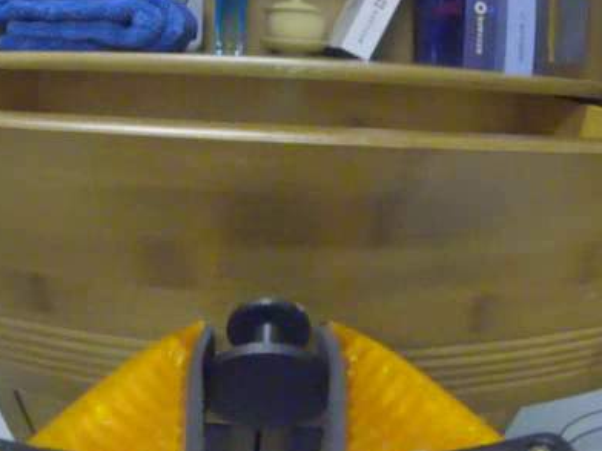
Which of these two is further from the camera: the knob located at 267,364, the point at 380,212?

The point at 380,212.

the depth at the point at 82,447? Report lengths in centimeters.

8.9 cm.

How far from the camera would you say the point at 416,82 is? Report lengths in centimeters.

33.0 cm.

